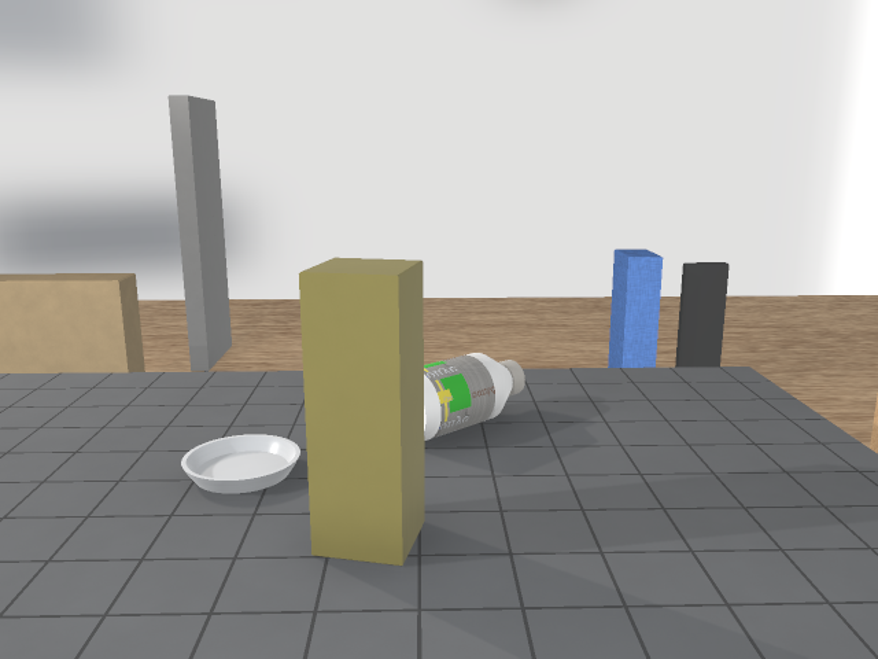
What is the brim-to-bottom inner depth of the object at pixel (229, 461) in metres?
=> 0.010 m.
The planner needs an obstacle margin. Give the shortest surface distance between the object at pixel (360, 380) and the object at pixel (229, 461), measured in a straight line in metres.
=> 0.057 m.
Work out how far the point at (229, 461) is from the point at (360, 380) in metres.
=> 0.196 m.
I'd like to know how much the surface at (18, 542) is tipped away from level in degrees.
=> 0°.
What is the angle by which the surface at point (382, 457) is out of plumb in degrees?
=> 0°.
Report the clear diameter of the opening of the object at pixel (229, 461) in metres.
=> 0.074 m.
